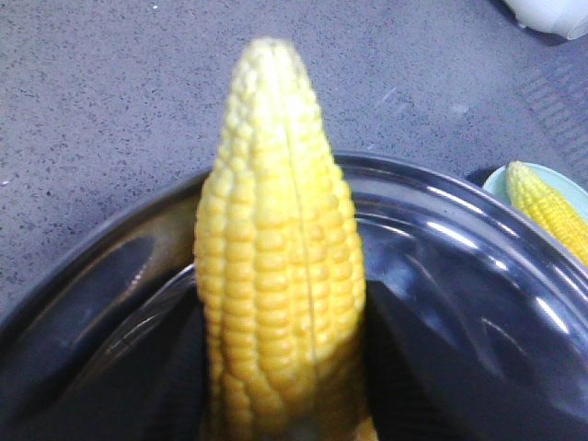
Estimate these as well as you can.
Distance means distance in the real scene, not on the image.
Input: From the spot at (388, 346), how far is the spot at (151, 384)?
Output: 4.4 cm
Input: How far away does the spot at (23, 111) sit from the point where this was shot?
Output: 24.3 cm
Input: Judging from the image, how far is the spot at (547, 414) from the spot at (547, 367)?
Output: 13.0 cm
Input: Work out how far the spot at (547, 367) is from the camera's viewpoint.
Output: 17.9 cm
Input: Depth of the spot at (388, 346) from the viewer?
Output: 8.9 cm
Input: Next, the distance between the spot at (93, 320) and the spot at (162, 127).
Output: 19.5 cm
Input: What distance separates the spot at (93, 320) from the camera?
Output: 10.7 cm
